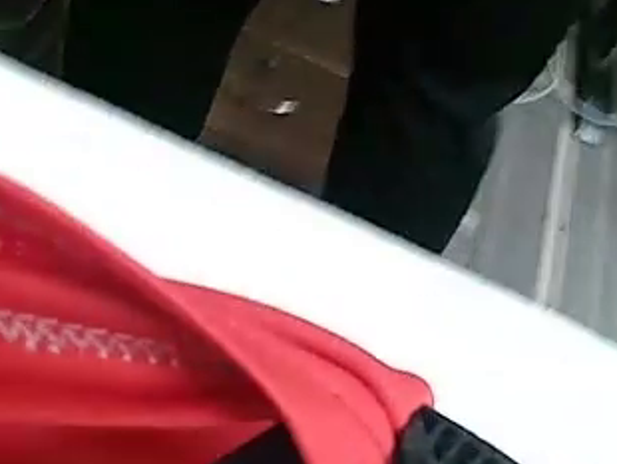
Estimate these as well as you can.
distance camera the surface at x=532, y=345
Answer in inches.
11.1 inches
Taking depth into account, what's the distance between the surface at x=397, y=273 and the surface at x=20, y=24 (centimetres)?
139.5 centimetres
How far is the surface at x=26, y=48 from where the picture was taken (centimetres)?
152.1 centimetres
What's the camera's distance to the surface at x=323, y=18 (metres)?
1.557 metres
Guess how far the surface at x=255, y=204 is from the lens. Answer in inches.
11.4 inches
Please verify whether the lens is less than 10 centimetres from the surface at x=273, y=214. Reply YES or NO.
NO
